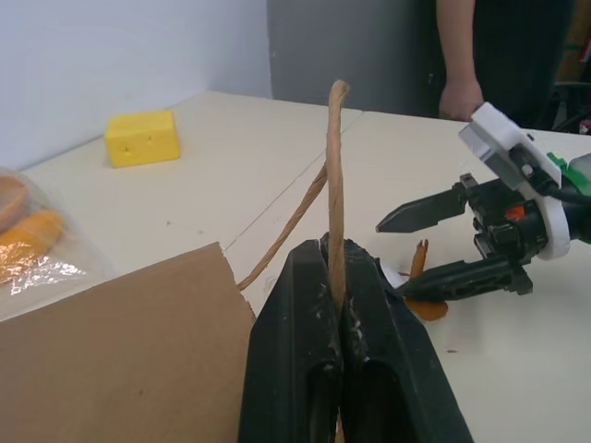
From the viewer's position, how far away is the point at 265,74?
37.58 inches

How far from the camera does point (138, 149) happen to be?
0.52m

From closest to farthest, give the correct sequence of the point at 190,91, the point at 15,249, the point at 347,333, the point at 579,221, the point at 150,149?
the point at 347,333
the point at 579,221
the point at 15,249
the point at 150,149
the point at 190,91

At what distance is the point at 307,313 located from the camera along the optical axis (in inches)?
2.47

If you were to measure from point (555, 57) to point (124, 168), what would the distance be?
0.96 metres

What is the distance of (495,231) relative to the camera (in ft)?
0.75

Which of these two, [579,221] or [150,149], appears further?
[150,149]

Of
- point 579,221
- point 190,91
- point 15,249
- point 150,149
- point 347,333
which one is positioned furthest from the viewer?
point 190,91

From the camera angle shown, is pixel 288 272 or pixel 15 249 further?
pixel 15 249

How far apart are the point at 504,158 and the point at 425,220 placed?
86 millimetres

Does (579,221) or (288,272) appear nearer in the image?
(288,272)

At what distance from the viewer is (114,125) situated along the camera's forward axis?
534mm

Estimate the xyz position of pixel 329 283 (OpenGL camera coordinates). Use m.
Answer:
(0.006, -0.012, -0.069)

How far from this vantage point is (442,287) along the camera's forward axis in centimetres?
24.2

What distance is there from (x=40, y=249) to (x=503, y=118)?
0.40 m

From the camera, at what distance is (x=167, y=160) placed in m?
0.54

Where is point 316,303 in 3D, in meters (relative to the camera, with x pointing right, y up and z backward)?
(0.004, -0.014, -0.065)

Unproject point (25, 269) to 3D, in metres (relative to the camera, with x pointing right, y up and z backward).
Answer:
(-0.245, -0.043, -0.326)

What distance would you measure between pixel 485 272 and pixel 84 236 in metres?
0.38

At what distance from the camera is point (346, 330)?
62mm

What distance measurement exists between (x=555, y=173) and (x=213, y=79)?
0.76 m

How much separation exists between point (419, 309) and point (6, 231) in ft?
1.21

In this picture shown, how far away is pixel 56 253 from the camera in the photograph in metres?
0.35
